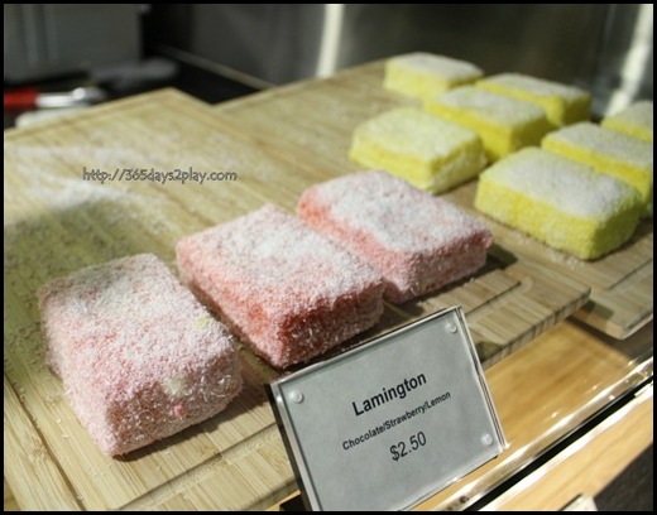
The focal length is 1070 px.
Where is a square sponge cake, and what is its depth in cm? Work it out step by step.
Location: (281, 285)
Endpoints: (177, 245), (374, 321)
Span in the image = √((374 - 177)² + (321 - 245)²) = 211 px
Actual span ≈ 8.3 cm
Distance = focal length · actual span / span in the image = 1070 · 8.3 / 211 = 42.1 cm
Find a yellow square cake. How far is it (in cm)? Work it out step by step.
Location: (560, 202)
Endpoints: (479, 178), (636, 226)
Span in the image = √((636 - 479)² + (226 - 178)²) = 164 px
Actual span ≈ 8.0 cm
Distance = focal length · actual span / span in the image = 1070 · 8.0 / 164 = 52.2 cm
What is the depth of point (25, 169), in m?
0.537
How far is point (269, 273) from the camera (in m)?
0.415
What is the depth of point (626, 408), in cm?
44.0
